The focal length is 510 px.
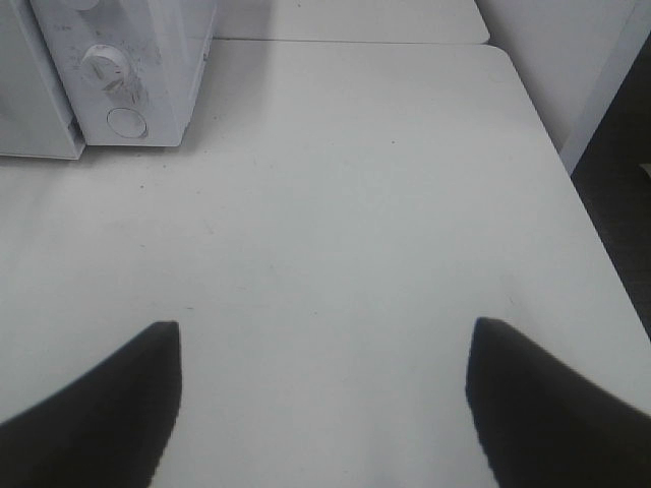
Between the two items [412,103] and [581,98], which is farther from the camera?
[412,103]

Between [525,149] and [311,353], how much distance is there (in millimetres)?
334

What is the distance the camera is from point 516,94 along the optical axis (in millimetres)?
622

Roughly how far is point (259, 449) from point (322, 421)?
4.5cm

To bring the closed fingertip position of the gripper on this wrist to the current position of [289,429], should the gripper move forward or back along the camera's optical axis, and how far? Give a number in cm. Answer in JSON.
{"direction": "forward", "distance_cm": 22.2}

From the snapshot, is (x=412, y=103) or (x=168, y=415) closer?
(x=168, y=415)

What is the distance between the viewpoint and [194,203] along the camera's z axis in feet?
1.58

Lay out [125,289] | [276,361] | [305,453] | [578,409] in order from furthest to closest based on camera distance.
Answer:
[125,289], [276,361], [305,453], [578,409]

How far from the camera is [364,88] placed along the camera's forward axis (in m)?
0.62

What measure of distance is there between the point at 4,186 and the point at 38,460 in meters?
0.51

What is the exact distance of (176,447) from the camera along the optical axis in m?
0.34

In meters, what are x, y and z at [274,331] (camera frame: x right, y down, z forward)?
(-0.039, 0.083, 0.392)

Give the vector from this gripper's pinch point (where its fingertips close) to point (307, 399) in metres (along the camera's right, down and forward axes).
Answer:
(-0.012, 0.091, 0.236)

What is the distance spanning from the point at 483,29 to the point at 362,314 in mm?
514

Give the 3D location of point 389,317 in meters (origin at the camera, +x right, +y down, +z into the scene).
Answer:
(0.051, 0.074, 0.402)

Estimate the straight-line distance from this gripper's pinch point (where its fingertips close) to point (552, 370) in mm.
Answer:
50

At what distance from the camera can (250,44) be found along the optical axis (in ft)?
2.24

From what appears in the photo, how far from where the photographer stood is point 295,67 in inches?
25.53

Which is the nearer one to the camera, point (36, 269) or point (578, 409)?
point (578, 409)

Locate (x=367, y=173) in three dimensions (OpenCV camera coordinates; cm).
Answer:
(4.3, -5.2, 51.8)

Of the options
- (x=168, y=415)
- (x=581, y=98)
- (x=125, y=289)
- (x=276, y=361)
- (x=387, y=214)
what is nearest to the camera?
(x=168, y=415)

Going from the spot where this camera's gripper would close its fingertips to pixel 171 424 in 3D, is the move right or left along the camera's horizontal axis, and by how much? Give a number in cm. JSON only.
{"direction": "left", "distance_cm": 3.4}

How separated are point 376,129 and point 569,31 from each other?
0.779ft

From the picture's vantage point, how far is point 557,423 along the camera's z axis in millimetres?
83

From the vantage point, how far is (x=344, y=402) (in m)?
0.36

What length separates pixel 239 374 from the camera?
0.37m

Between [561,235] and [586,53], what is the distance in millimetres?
208
